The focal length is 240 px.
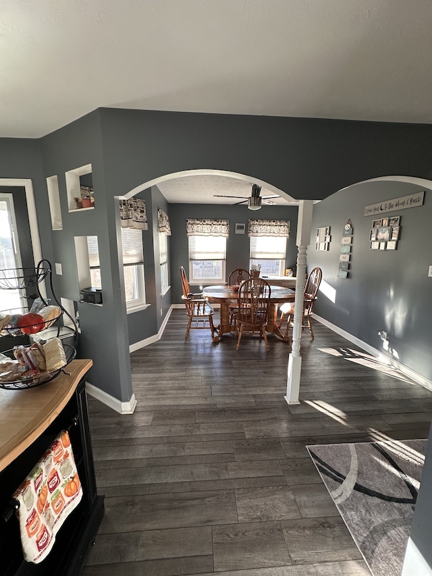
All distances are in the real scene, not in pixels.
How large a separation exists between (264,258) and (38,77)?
517 cm

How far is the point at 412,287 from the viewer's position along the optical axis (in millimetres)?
2895

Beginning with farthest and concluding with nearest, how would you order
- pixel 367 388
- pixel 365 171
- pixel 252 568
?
pixel 367 388 > pixel 365 171 > pixel 252 568

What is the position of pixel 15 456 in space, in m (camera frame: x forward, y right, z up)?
(0.75, -0.62, -0.52)

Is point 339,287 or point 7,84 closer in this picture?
point 7,84

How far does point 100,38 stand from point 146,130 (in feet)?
2.30

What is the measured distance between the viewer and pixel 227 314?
4.06m

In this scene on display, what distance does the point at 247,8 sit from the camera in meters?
1.08

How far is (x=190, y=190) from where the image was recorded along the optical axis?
14.0ft

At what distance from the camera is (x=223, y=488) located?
160cm

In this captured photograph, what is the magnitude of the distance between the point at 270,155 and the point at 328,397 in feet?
7.97

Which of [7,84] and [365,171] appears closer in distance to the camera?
[7,84]

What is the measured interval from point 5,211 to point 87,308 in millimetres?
1280

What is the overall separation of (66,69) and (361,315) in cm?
430

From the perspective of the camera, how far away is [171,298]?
19.6 ft

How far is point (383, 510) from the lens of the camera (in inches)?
58.1

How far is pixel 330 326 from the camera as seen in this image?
184 inches

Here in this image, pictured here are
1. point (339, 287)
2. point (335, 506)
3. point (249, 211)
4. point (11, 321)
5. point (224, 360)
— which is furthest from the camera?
point (249, 211)

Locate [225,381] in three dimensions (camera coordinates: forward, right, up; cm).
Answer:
(283, 11, -109)

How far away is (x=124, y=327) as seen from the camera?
2242 mm

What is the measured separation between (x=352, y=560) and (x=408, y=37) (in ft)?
8.75

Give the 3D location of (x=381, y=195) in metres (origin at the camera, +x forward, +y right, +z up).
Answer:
(3.37, 2.30, 1.28)

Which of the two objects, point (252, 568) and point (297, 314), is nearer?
point (252, 568)
